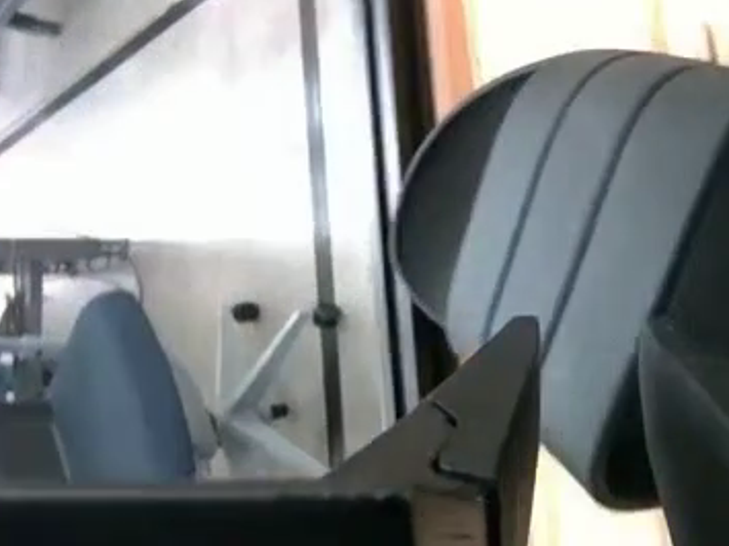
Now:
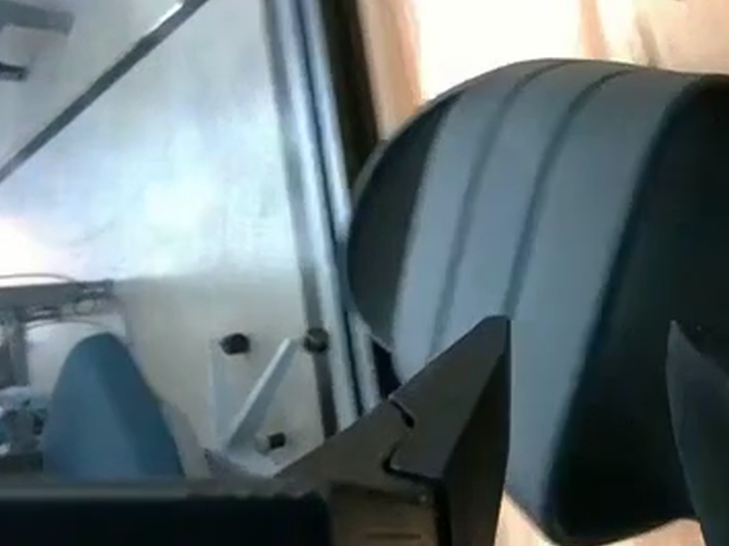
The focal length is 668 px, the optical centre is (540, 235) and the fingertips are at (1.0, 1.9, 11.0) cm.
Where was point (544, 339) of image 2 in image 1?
[604, 320]
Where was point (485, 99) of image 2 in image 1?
[556, 83]
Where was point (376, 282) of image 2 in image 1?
[431, 257]
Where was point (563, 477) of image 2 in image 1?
[613, 441]
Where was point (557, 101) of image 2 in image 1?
[629, 91]
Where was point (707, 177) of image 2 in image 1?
out of view
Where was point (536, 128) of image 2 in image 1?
[609, 115]
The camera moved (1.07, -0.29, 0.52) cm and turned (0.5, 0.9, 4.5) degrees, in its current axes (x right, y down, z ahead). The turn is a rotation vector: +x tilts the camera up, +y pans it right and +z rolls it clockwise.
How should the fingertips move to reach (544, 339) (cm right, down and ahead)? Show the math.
Match in image 1: (604, 320)
Lens distortion: small
With the camera's turn undone = (604, 320) rotated by (-0.5, -0.9, -4.5) degrees = (600, 321)
Shift in x = 600 - 544 = 56 px
Pixels from centre = 600 - 540 = 60 px
Depth = (focal length * move right - pixels from centre * move ahead) / shift = (668 * 1.07 - 60 * 0.52) / 56 = (714.76 - 31.2) / 56 = 683.56 / 56 = 12.2 cm
Right of the camera = (x - centre x) * depth / focal length = (544 - 540) * 12.2 / 668 = 0.1 cm
Down from the camera = (y - centre y) * depth / focal length = (339 - 235) * 12.2 / 668 = 1.9 cm
From the fingertips = (right, down, depth) - fingertips = (0.1, 1.9, 12.2) - (1.0, 1.9, 11.0) = (-0.9, 0.0, 1.2) cm
Would the fingertips close on that exact spot? maybe
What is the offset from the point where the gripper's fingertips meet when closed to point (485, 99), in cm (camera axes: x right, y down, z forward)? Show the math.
Match in image 1: (556, 83)
Lens distortion: small
With the camera's turn undone = (556, 83) rotated by (-0.5, -0.9, -4.5) degrees = (534, 89)
Shift in x = 534 - 485 = 49 px
Pixels from centre = 534 - 540 = -6 px
Depth = (focal length * move right - pixels from centre * move ahead) / shift = (668 * 1.07 - (-6) * 0.52) / 49 = (714.76 - (-3.12)) / 49 = 717.88 / 49 = 14.7 cm
Right of the camera = (x - centre x) * depth / focal length = (485 - 540) * 14.7 / 668 = -1.2 cm
Down from the camera = (y - centre y) * depth / focal length = (99 - 235) * 14.7 / 668 = -3.0 cm
From the fingertips = (right, down, depth) - fingertips = (-1.2, -3.0, 14.7) - (1.0, 1.9, 11.0) = (-2.2, -4.9, 3.7) cm
Would the fingertips close on that exact spot? no
